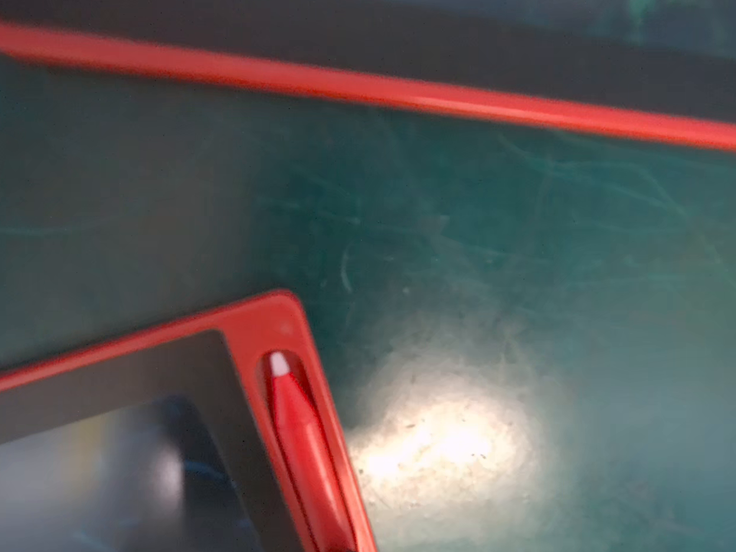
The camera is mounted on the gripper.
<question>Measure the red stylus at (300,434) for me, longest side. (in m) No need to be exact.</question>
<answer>0.05 m</answer>
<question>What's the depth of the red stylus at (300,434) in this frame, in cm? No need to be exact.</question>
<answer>8 cm</answer>
